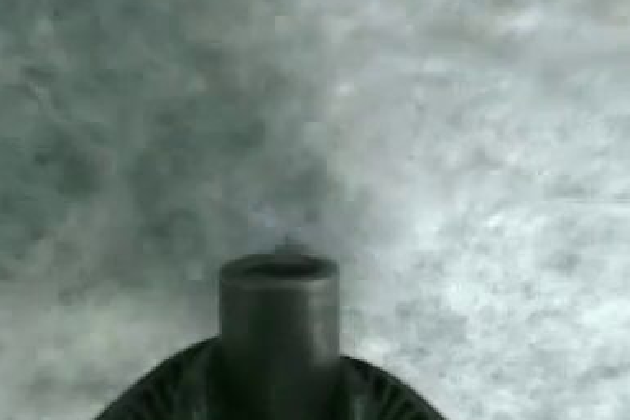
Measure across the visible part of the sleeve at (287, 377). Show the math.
Actual size ≈ 2.2 cm
Edges: (208, 377), (349, 377)
Apparent size = 349 - 208 = 141 px
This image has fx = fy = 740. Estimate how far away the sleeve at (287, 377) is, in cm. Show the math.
Distance = focal length · actual size / apparent size = 740 · 2.2 / 141 = 11.5 cm
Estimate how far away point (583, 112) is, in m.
0.135
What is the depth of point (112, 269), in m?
0.133
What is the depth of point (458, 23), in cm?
13.1
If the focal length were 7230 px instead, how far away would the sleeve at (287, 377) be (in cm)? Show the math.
Distance = focal length · actual size / apparent size = 7230 · 2.2 / 141 = 112.8 cm
